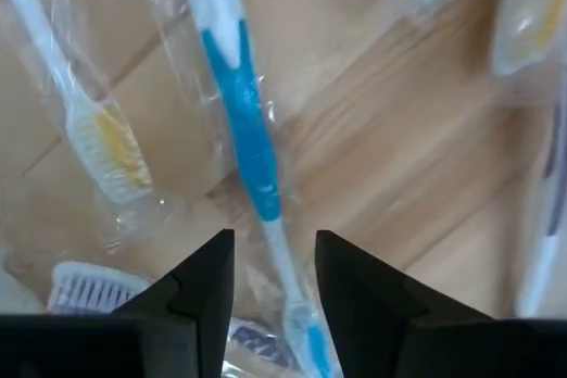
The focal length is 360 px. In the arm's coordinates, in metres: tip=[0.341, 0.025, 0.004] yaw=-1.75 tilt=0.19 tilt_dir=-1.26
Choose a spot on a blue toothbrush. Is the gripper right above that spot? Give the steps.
Blue toothbrush: pixel (250, 160)
Where the gripper would land: (267, 227)
Error right in the image ≈ -0.006 m
Error up in the image ≈ 0.024 m
Image right, in the arm's axes = (cos(yaw), sin(yaw)) = (cos(-1.75), sin(-1.75)) = (-0.178, -0.984)
Image up, in the arm's axes = (-sin(yaw), cos(yaw)) = (0.984, -0.178)
Move = error right · image right + error up · image up = -0.006 · (-0.178, -0.984) + 0.024 · (0.984, -0.178) = (0.025, 0.002) m
New position = tip + move = (0.341, 0.025) + (0.025, 0.002) = (0.366, 0.027) m
Length of the move = √(0.025² + 0.002²) = 0.025 m
Lined up (within 0.02 m)? 0.025 ≥ 0.02, so no
